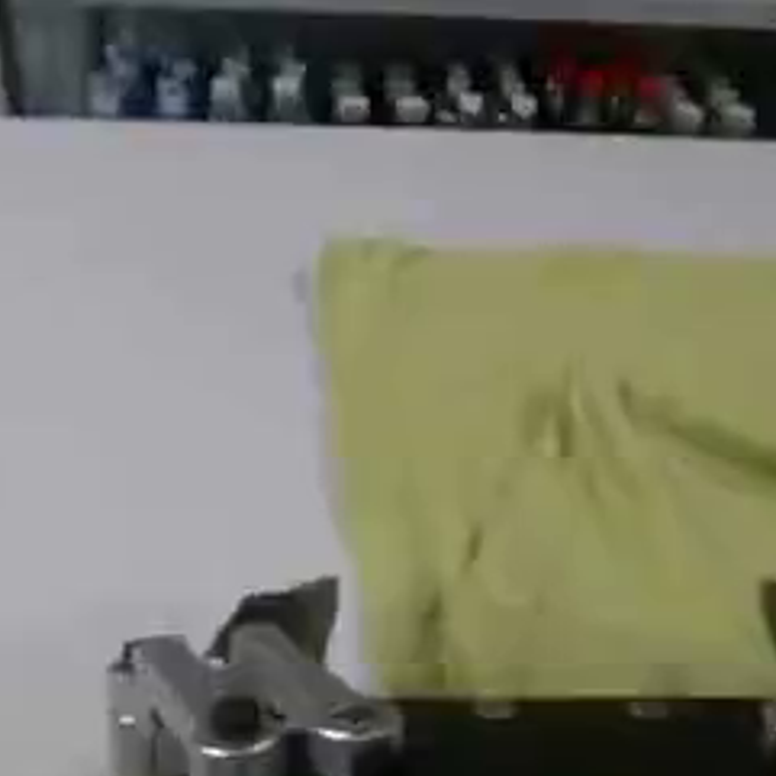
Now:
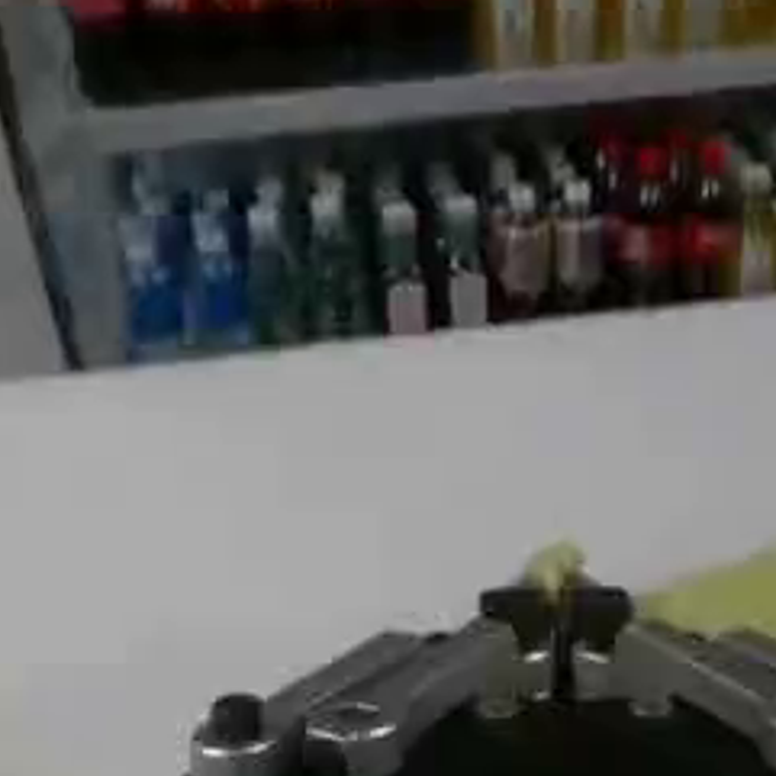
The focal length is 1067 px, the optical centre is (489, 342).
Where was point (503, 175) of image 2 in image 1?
[457, 82]
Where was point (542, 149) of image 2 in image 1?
[496, 64]
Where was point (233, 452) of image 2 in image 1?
[161, 182]
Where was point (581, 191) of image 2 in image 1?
[527, 106]
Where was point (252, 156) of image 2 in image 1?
[223, 33]
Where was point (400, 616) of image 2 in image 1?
[276, 287]
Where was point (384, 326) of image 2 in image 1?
hidden
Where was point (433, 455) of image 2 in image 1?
[327, 201]
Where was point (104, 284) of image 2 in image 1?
hidden
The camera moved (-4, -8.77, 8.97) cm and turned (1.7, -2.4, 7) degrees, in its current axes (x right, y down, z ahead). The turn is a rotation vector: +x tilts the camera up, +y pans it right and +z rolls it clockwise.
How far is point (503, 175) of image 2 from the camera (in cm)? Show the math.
Same point in image 1: (457, 82)
Lens distortion: small
Corrected for the turn = (457, 82) rotated by (-1.7, 2.4, -7) degrees = (472, 119)
Shift in y = 119 − 175 = -56 px
Pixels from centre = 119 − 342 = -223 px
Depth = (focal length × move down − pixels from centre × move ahead) ÷ shift = (1067 × (-8.77) − (-223) × 8.97) ÷ (-56) = (-9357.59 − (-2000.31)) ÷ (-56) = -7357.28 ÷ (-56) = 131.4 cm
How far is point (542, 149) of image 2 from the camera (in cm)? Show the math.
Same point in image 1: (496, 64)
Lens distortion: small
Corrected for the turn = (496, 64) rotated by (-1.7, 2.4, -7) degrees = (509, 96)
Shift in y = 96 − 149 = -53 px
Pixels from centre = 96 − 342 = -246 px
Depth = (focal length × move down − pixels from centre × move ahead) ÷ shift = (1067 × (-8.77) − (-246) × 8.97) ÷ (-53) = (-9357.59 − (-2206.62)) ÷ (-53) = -7150.97 ÷ (-53) = 134.9 cm
